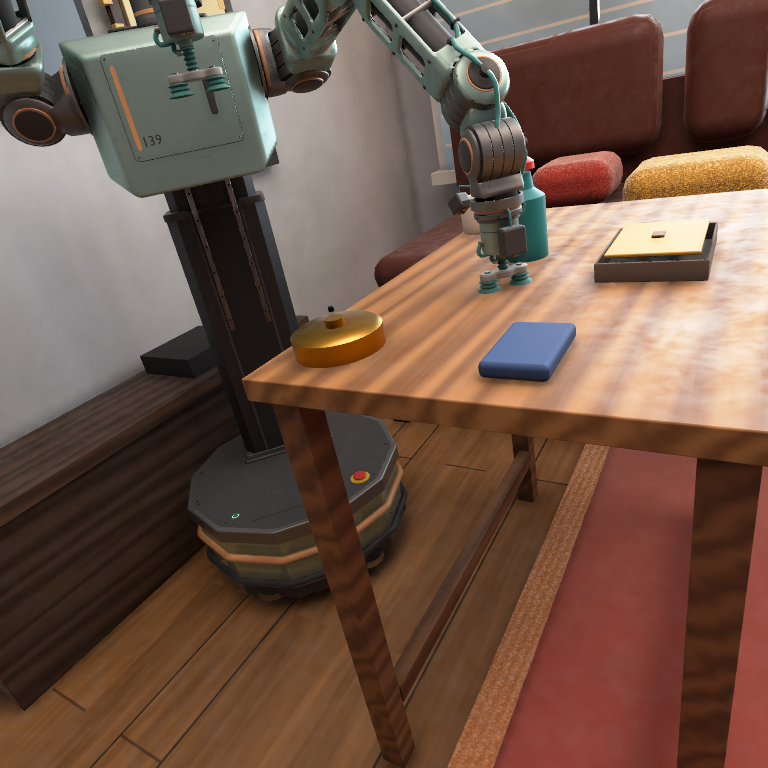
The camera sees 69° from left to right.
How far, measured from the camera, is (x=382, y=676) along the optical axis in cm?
88.8

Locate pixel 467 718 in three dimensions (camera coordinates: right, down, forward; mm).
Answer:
(156, 626, 1041)

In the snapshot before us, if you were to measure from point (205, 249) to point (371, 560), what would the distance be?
850 mm

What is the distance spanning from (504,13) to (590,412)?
247.7 cm

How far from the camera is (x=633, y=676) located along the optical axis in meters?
1.030

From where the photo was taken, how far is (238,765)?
3.422 feet

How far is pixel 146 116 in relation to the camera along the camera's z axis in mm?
997

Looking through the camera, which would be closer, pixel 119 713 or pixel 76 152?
pixel 119 713

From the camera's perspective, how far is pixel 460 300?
2.530 feet

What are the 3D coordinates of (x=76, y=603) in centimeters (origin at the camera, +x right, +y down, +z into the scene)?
(-73.1, 52.2, 132.3)

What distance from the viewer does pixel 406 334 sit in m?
0.694

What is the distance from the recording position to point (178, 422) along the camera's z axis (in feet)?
5.022

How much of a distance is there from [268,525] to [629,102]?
1.872 metres

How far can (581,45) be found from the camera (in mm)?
1966

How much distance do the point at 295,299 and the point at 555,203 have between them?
1087mm

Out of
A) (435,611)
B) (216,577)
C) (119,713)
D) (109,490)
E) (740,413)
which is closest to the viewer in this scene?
(740,413)

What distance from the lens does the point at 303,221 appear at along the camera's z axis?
2350 millimetres

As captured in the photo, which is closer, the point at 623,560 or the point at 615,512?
the point at 623,560

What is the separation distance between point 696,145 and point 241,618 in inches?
85.68

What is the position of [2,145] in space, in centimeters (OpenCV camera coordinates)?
(-94.8, -59.3, 138.3)

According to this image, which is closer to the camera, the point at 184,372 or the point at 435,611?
the point at 435,611

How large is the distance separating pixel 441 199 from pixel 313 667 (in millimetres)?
2485

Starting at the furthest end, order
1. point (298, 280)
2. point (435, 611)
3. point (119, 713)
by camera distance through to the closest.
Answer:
point (298, 280) > point (119, 713) > point (435, 611)
